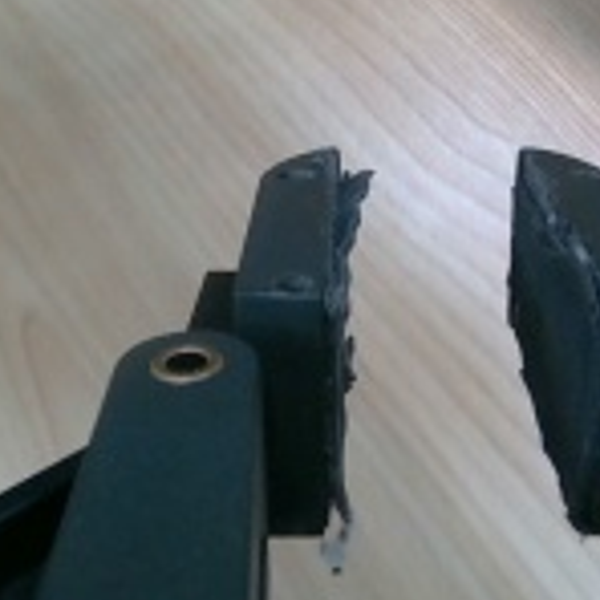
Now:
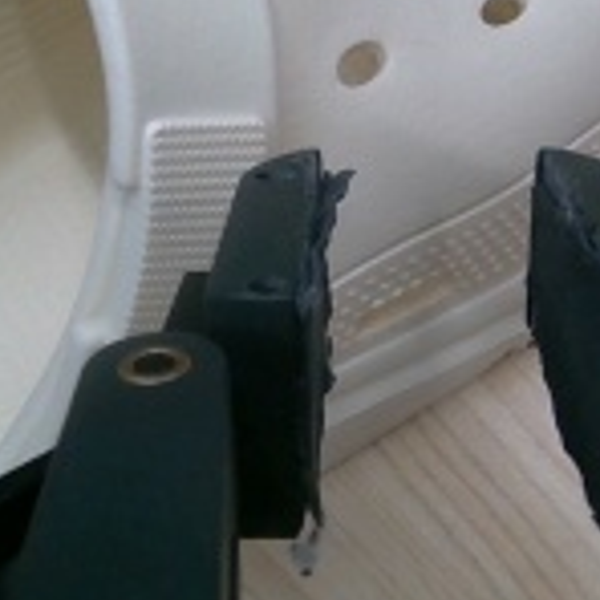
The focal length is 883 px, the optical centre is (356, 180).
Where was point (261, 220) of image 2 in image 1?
on the gripper
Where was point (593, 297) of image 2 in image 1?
on the gripper
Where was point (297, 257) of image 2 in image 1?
on the gripper
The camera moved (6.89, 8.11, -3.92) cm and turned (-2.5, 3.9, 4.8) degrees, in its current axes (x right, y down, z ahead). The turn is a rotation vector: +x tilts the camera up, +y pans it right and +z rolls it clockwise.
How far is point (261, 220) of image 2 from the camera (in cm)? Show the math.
Same point in image 1: it moves with the camera, so can't triangulate
Depth by eye ~ 8.6 cm
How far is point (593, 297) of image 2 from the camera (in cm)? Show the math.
Same point in image 1: it moves with the camera, so can't triangulate
Depth by eye ~ 8.0 cm
